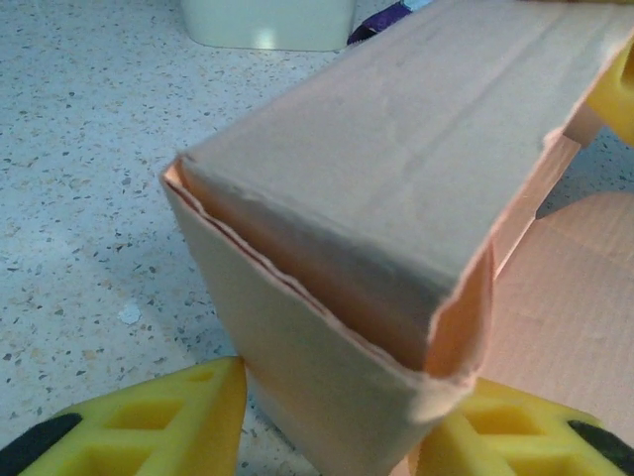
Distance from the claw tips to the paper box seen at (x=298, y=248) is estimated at 5 centimetres.
